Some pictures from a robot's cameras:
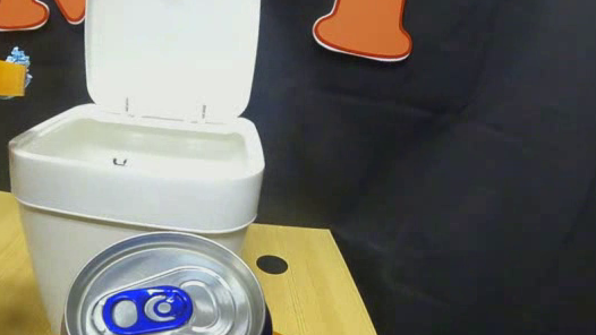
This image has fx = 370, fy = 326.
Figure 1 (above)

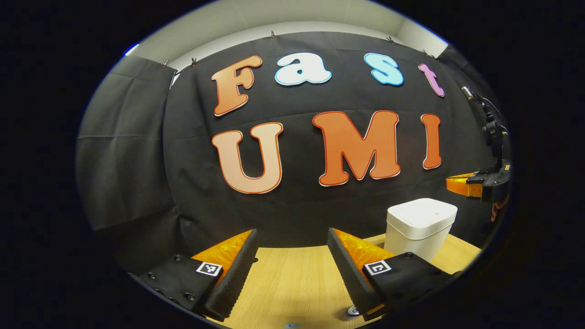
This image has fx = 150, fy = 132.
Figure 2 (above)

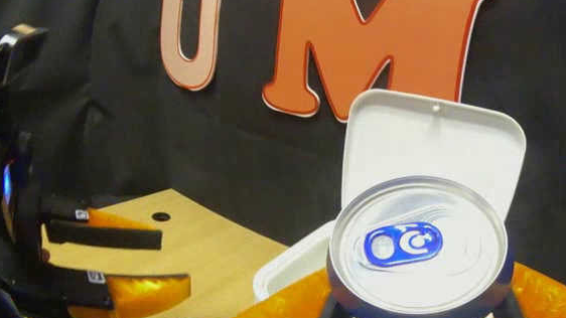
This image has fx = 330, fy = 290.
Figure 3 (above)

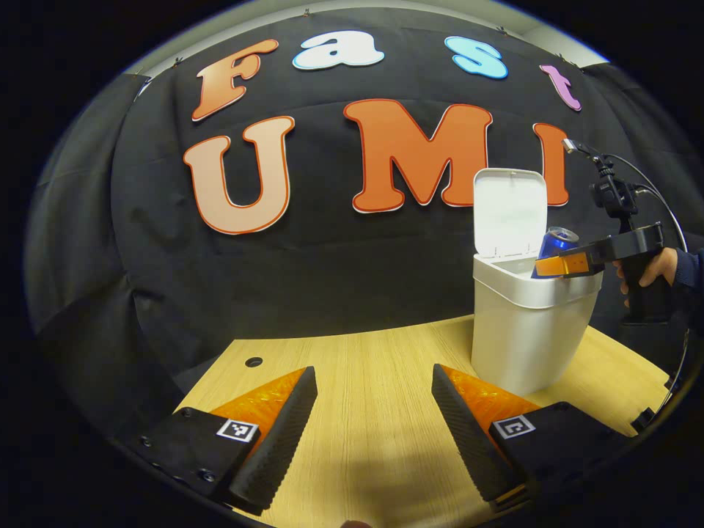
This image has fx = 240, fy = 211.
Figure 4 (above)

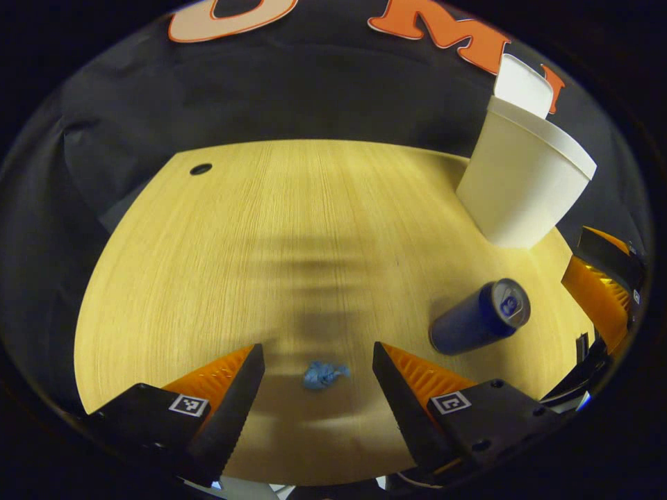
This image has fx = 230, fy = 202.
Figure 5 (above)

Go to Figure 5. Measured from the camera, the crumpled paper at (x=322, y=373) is 0.16 m away.
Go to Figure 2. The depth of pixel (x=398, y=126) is 0.43 m.
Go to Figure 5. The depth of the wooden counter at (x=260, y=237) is 0.25 m.
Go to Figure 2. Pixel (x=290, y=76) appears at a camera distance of 0.46 m.
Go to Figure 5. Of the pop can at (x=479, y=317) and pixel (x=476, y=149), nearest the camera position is the pop can at (x=479, y=317).
